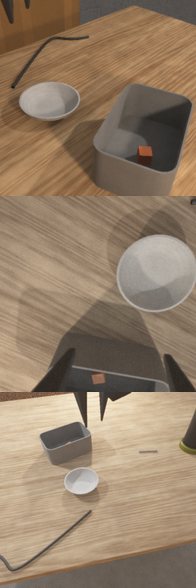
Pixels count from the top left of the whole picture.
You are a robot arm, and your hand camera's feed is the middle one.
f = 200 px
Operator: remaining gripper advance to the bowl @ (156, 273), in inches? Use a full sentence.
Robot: The along-axis distance from the fingertips to the bowl @ (156, 273) works out to 7.5in.
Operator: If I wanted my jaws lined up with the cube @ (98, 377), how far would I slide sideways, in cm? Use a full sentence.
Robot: The sideways correction needed to align the end effector with the cube @ (98, 377) is 3.8cm to the left.
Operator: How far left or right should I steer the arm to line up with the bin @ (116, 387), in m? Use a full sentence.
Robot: The off-center distance of the bin @ (116, 387) from the gripper centerline is 0.010m to the left.
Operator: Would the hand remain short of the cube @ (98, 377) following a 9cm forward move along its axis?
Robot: yes
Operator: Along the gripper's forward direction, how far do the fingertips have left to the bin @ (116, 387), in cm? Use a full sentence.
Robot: Moving straight along its axis, the tool tip reaches the level of the bin @ (116, 387) after 18.1cm.
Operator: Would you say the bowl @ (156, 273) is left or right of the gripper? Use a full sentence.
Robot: The side of the gripper that the bowl @ (156, 273) is on is the right.
